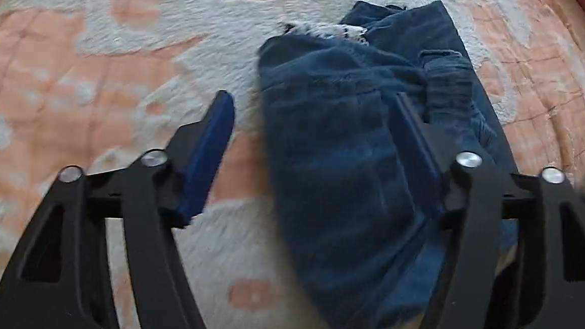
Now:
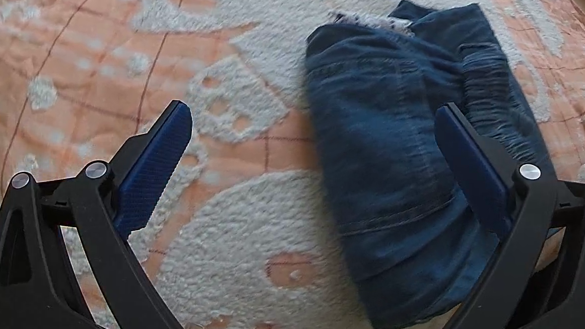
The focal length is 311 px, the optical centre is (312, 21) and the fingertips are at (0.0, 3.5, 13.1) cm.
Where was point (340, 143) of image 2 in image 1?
[293, 167]
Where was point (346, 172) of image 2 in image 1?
[299, 196]
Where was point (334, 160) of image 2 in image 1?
[287, 184]
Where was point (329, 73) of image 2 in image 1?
[279, 91]
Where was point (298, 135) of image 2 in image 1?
[248, 160]
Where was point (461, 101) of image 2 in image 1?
[422, 109]
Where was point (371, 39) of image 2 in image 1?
[324, 52]
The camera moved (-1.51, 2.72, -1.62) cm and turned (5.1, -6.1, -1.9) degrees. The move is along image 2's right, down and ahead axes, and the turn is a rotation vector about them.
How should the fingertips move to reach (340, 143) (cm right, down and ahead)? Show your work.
In image 1: (293, 167)
Lens distortion: too large to triangulate
Estimated depth ≈ 15.5 cm
Right of the camera ≈ 1.5 cm
Down from the camera ≈ 6.5 cm
From the fingertips = (right, down, depth) − fingertips = (1.5, 6.5, 15.5) − (0.0, 3.5, 13.1) = (1.5, 3.0, 2.4) cm
Between the fingers? no
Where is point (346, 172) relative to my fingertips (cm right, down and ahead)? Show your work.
In image 1: (299, 196)
Lens distortion: too large to triangulate
Estimated depth ≈ 14.6 cm
Right of the camera ≈ 1.7 cm
Down from the camera ≈ 7.8 cm
From the fingertips = (right, down, depth) − fingertips = (1.7, 7.8, 14.6) − (0.0, 3.5, 13.1) = (1.7, 4.3, 1.5) cm
Between the fingers? no
